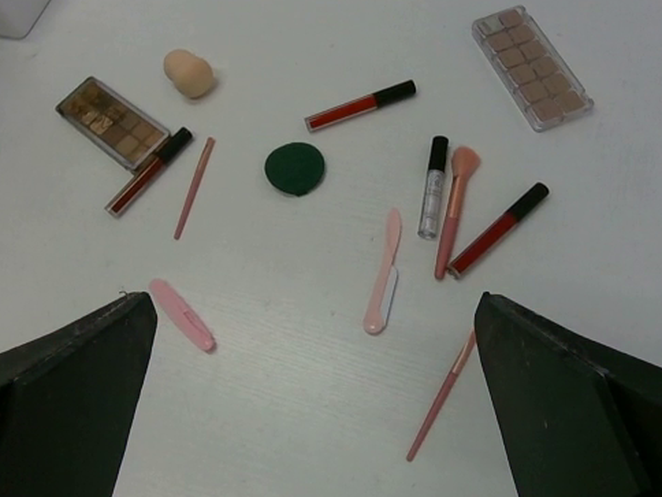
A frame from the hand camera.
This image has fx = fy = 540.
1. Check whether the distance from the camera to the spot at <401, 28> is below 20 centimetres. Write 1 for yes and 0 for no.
0
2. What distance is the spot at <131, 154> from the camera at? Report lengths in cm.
49.2 centimetres.
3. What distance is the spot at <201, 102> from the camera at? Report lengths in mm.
512 millimetres.
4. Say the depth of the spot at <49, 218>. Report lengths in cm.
48.1 centimetres.
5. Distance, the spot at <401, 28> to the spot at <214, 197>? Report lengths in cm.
24.6 centimetres.
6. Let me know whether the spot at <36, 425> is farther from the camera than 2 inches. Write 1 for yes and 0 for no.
1
